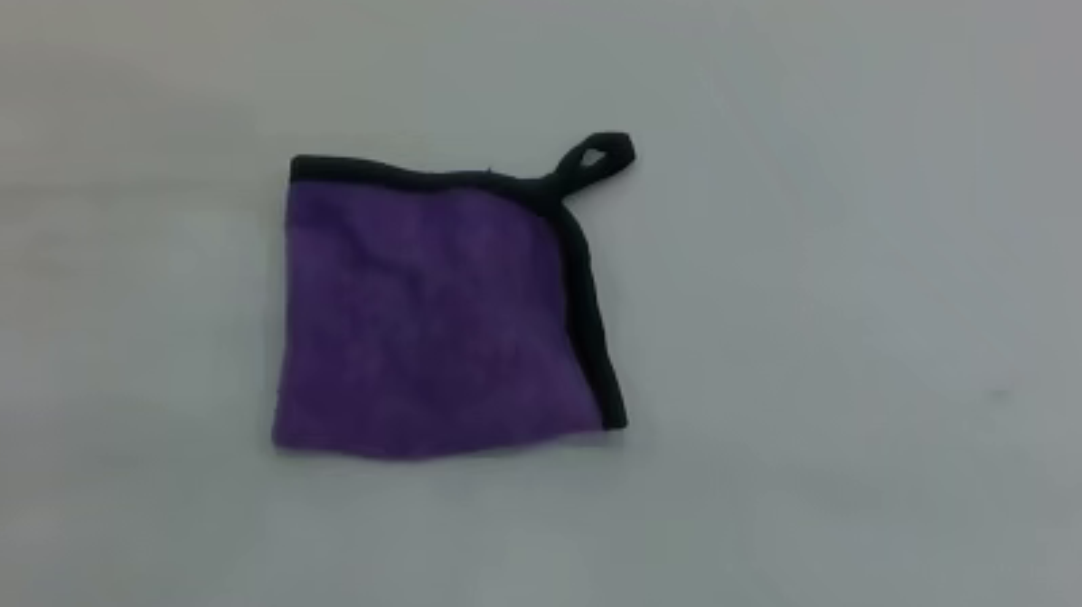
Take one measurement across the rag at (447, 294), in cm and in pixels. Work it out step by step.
Real span: about 10.7 cm
Edge pixels: (284, 290), (593, 299)
Apparent span = sqrt((593 - 284)^2 + (299 - 290)^2) = 309 px
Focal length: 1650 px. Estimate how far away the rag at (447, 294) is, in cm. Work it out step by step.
Distance from the camera = focal length * real span / apparent span = 1650 * 10.7 / 309 = 57.1 cm
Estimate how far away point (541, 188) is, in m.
0.599
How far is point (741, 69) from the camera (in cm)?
63.7
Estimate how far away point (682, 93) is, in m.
0.631
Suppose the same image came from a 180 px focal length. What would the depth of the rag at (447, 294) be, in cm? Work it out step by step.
Distance from the camera = focal length * real span / apparent span = 180 * 10.7 / 309 = 6.2 cm
